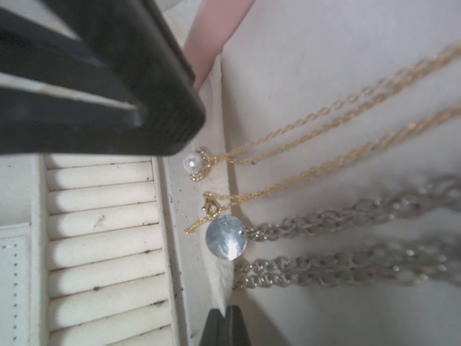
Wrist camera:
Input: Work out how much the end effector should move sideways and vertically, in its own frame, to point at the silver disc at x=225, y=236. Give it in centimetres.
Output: 0.2 to the right, 2.5 up
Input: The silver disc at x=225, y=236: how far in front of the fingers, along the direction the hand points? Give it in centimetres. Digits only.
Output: 1.6
